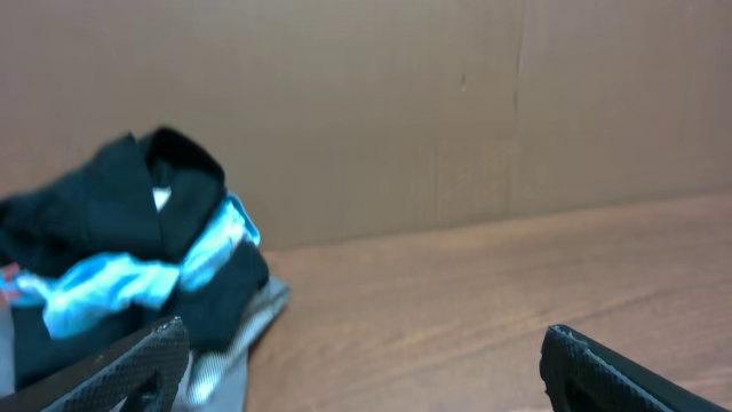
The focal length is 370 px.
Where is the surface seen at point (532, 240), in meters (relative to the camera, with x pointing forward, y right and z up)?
(0.611, 0.271, -0.056)

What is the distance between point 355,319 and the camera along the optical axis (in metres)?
0.450

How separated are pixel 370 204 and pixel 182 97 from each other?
12.93 inches

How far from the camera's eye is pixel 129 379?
7.3 cm

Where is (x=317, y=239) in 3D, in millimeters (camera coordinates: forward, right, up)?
(646, -88, -57)

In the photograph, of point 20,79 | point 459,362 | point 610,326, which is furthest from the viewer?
point 20,79

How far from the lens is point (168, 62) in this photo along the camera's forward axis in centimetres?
50.8

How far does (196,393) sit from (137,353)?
0.969 feet

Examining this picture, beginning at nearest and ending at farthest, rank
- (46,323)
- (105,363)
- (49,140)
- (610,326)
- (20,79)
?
(105,363)
(46,323)
(610,326)
(20,79)
(49,140)

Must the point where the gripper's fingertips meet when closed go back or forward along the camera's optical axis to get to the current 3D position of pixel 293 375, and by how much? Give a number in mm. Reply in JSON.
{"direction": "forward", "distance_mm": 278}

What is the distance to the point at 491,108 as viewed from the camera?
0.623 meters

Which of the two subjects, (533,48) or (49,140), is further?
(533,48)

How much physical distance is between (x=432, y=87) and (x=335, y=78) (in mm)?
155

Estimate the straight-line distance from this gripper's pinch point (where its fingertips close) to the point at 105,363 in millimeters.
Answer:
55

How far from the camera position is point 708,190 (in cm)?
76.8

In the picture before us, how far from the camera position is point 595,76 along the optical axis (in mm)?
639

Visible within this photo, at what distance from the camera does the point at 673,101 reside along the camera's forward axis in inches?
26.94

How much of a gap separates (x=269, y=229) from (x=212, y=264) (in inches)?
9.87

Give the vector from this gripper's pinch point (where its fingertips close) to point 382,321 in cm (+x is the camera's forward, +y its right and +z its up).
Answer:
(35.0, 1.8, -10.3)

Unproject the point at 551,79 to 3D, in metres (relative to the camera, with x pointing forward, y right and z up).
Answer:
(0.626, 0.312, 0.216)

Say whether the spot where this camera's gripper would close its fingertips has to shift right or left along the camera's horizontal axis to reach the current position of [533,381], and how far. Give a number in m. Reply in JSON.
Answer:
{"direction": "right", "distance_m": 0.157}

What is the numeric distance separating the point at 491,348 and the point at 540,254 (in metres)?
0.232

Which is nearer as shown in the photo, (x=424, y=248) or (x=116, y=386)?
(x=116, y=386)

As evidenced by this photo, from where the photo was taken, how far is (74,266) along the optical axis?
1.062 feet

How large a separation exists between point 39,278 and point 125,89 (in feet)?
0.981

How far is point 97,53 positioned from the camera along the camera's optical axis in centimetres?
48.8

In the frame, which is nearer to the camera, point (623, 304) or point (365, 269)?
point (623, 304)
